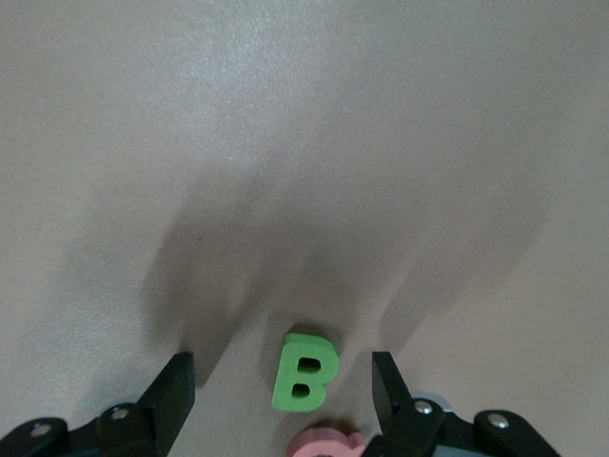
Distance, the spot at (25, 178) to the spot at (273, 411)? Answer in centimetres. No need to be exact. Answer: 13 cm
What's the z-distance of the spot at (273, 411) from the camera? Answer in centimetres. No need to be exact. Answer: 16 cm
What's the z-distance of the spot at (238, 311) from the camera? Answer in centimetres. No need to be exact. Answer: 15 cm
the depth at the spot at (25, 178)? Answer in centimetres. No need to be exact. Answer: 13 cm
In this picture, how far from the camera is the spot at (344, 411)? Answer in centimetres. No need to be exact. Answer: 17 cm
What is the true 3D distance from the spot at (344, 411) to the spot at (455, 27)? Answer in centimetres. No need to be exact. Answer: 17 cm
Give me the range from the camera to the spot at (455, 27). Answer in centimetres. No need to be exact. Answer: 14 cm
